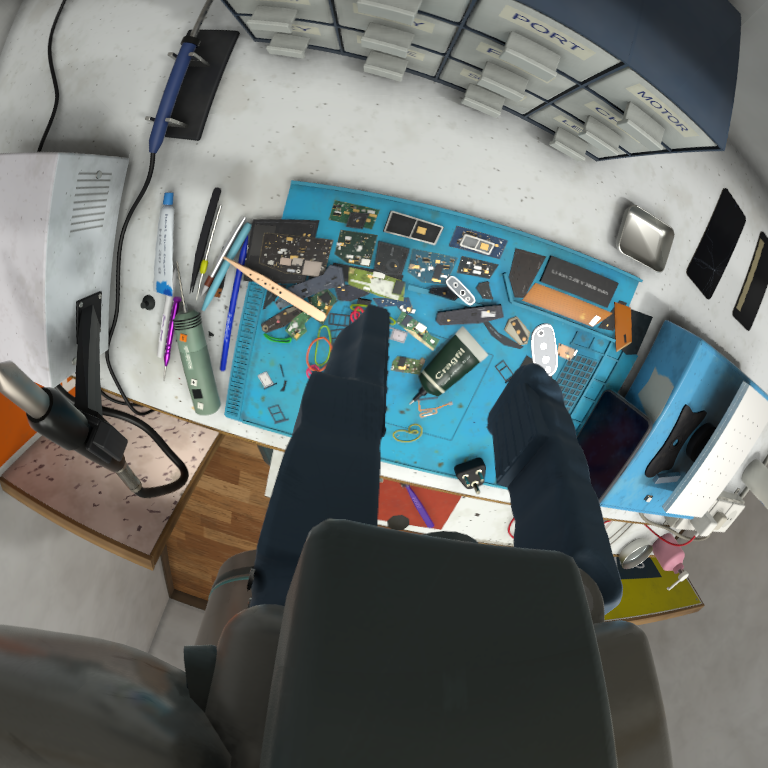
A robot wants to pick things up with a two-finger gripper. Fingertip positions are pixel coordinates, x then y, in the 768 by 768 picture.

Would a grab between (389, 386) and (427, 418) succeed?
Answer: No

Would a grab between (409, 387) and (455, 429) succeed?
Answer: No

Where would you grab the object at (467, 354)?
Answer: [[422, 352], [461, 388]]

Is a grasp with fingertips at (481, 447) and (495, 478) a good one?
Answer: No

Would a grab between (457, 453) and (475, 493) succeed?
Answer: Yes

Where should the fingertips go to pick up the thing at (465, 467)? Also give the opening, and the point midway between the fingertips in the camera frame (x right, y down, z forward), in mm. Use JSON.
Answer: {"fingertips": [[450, 479], [492, 465]], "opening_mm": 58, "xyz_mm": [113, 114, 455]}

